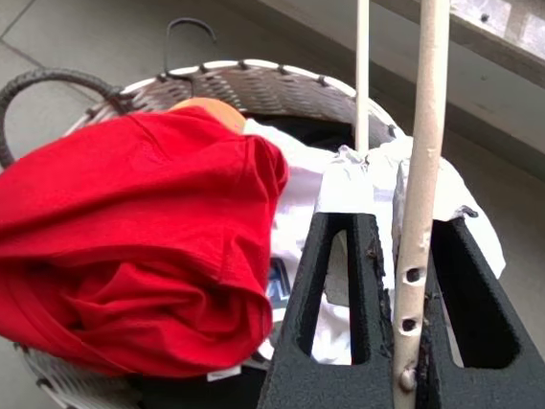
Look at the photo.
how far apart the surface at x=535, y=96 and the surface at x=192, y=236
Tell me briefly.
Best guess: 413 millimetres.
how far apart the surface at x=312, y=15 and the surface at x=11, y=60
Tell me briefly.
Best guess: 524 millimetres.
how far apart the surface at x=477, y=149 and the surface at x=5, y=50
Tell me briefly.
Best guess: 764 millimetres.
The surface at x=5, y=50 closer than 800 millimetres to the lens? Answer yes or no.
no
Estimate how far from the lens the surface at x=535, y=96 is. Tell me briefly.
About 637 millimetres.
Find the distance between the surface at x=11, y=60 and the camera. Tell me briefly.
1043 millimetres from the camera.
